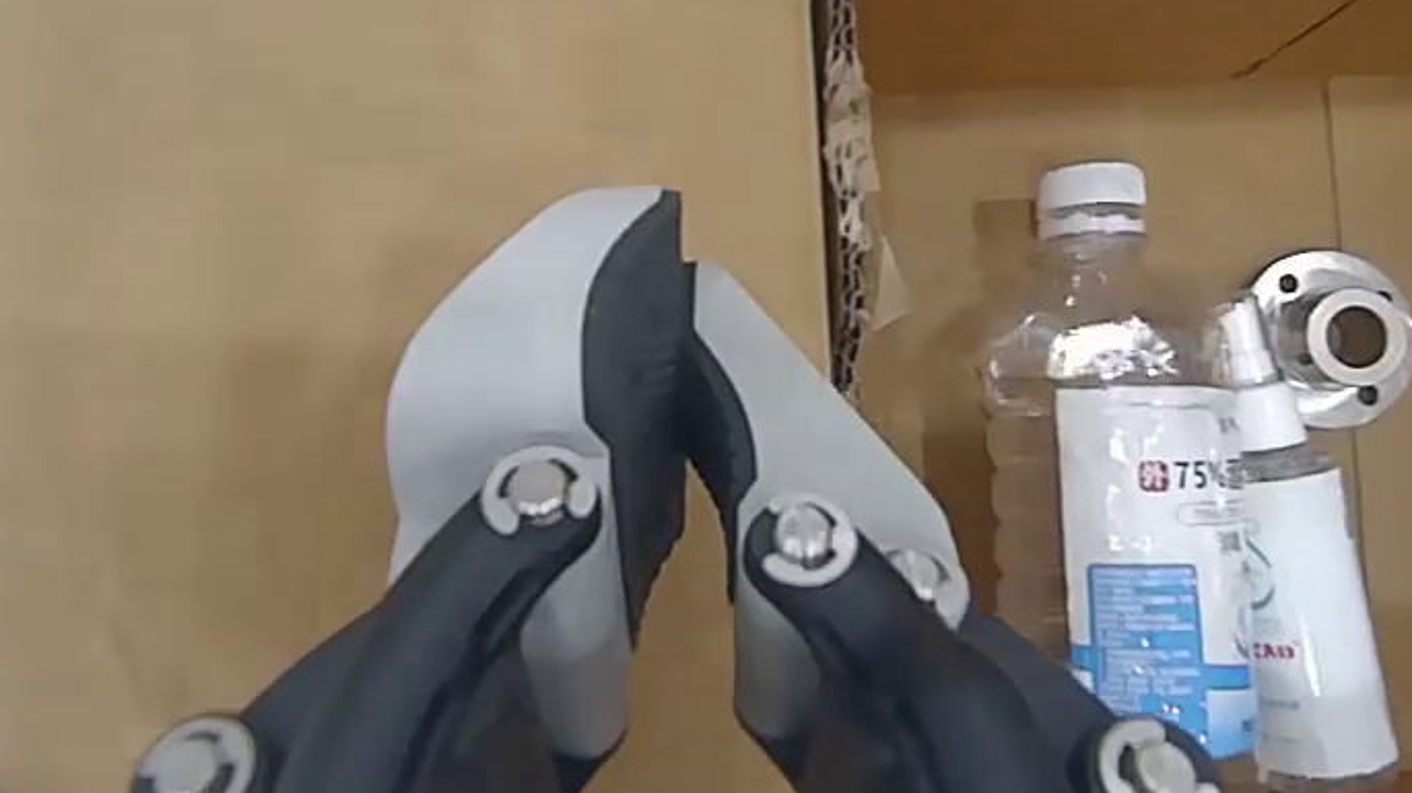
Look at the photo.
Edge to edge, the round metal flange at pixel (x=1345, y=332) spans 3.9 cm.
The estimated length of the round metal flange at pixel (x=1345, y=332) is 5.5 cm.
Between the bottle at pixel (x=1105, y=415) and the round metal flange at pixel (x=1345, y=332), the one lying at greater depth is the round metal flange.
